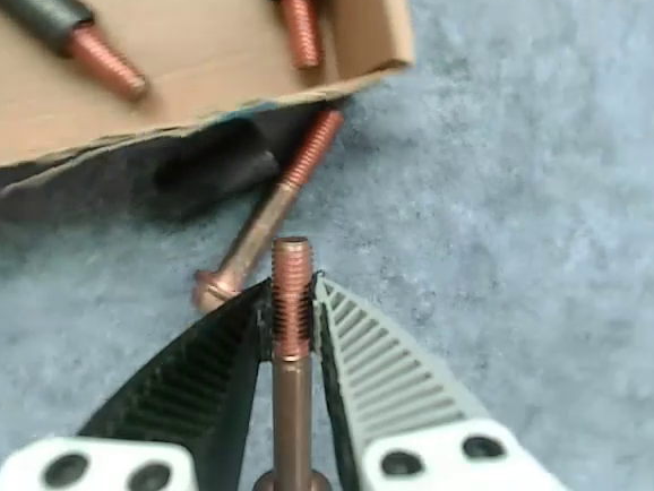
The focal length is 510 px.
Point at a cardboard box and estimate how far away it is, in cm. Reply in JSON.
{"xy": [190, 13], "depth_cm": 15.8}
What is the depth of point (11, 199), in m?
0.160
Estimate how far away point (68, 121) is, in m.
0.157
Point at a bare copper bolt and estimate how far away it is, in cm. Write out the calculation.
Position in the image: (218, 286)
Opposite edges: (198, 308), (342, 122)
Span in pixels = sqrt((342 - 198)^2 + (308 - 122)^2) = 235 px
Actual span ≈ 7.5 cm
Depth = focal length * actual span / span in pixels = 510 * 7.5 / 235 = 16.3 cm
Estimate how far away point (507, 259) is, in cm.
18.2
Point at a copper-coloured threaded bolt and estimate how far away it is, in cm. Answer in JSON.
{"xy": [89, 50], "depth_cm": 14.4}
